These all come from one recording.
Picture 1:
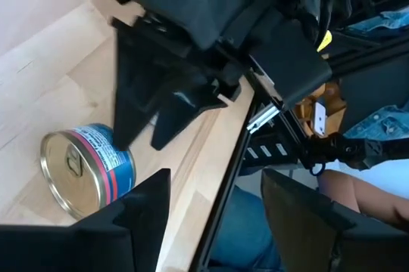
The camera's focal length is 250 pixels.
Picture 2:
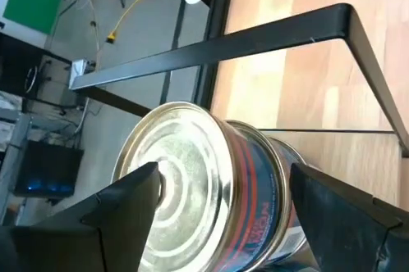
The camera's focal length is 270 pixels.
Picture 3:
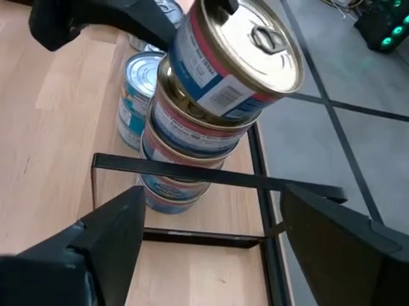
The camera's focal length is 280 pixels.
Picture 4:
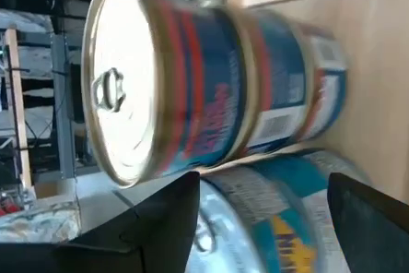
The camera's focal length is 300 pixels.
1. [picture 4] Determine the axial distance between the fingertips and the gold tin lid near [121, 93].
around 2.3 cm
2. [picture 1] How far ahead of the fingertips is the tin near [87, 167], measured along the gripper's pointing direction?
around 7.0 cm
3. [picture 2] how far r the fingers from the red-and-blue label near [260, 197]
around 1.6 cm
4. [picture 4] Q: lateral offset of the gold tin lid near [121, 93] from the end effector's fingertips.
5.8 cm left
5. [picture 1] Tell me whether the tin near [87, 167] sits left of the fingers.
yes
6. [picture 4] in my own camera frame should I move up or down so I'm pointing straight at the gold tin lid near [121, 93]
up
